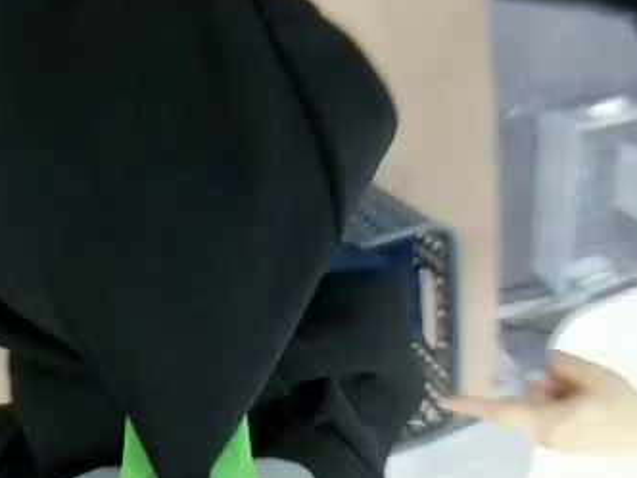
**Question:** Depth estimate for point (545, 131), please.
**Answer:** 1.79 metres.

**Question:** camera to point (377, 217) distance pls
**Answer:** 0.54 metres.

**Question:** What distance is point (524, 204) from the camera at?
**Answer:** 1.90 metres.

